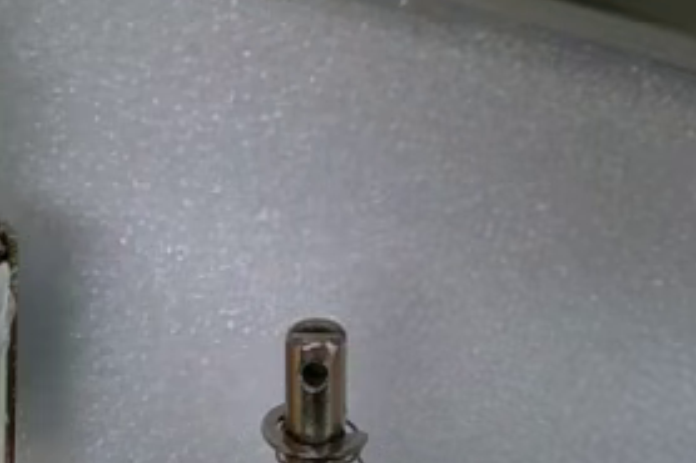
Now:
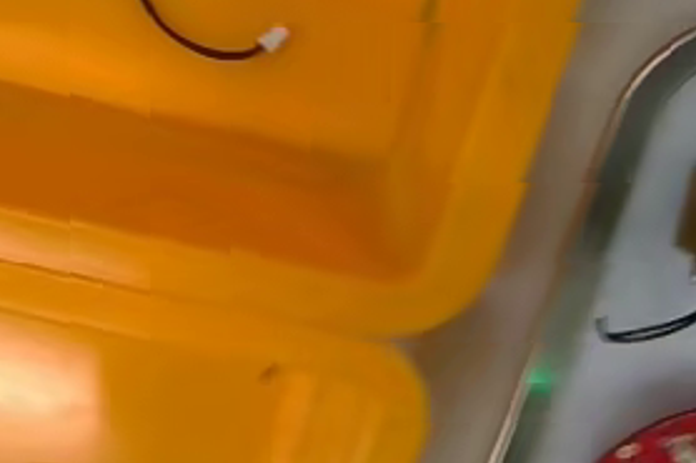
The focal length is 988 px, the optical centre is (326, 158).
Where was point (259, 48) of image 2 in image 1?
out of view
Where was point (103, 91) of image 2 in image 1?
out of view
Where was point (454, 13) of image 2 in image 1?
out of view
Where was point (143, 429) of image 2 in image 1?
out of view
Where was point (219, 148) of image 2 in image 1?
out of view
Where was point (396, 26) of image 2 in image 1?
out of view
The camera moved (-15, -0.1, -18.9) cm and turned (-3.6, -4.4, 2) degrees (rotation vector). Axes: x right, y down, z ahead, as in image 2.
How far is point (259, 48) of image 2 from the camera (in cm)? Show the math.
Match in image 1: out of view, so can't triangulate
Depth ≈ 28.4 cm
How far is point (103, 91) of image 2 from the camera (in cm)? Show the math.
Match in image 1: out of view, so can't triangulate
Depth ≈ 29.2 cm
